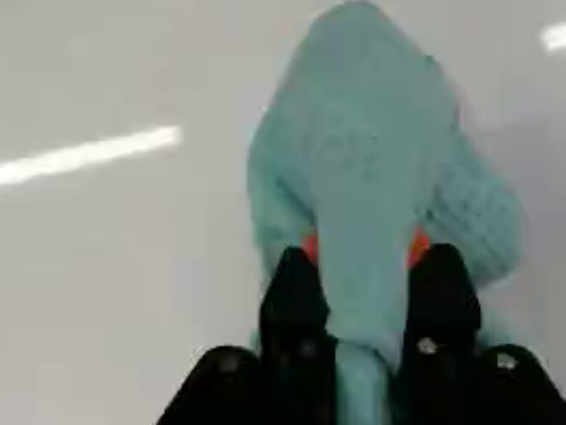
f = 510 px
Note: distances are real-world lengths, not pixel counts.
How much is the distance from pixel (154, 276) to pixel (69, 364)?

7.5 cm

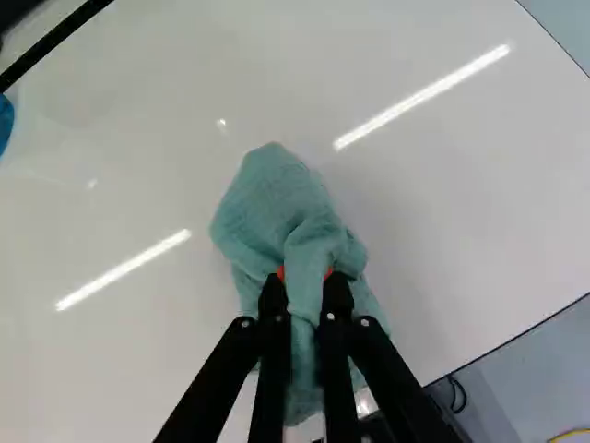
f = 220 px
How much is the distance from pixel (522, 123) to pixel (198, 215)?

32.8 cm

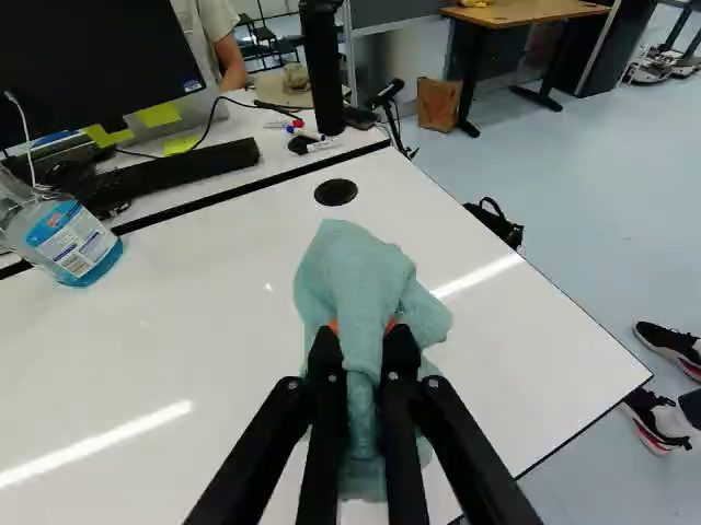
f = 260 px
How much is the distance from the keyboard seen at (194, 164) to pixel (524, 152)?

214.8 cm

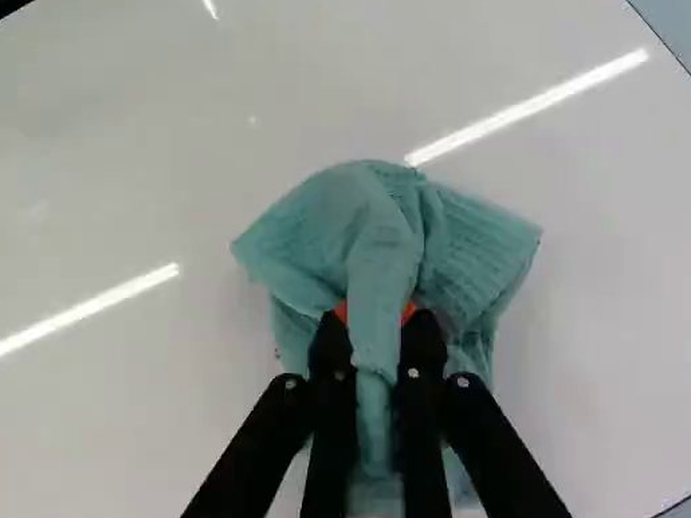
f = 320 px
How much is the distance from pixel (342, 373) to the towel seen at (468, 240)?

11.9 cm

